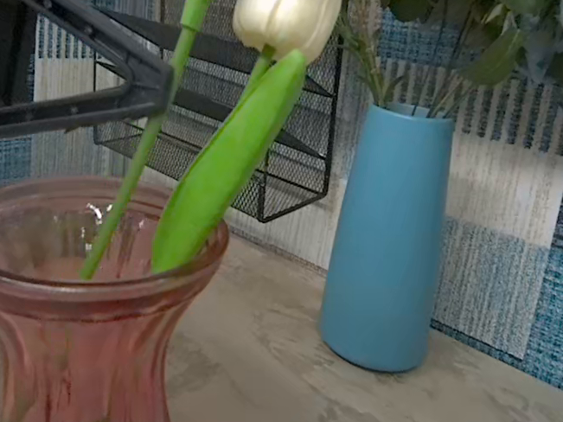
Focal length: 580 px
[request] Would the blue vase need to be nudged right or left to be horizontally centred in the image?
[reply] Left.
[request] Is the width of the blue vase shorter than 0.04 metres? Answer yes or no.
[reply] No.
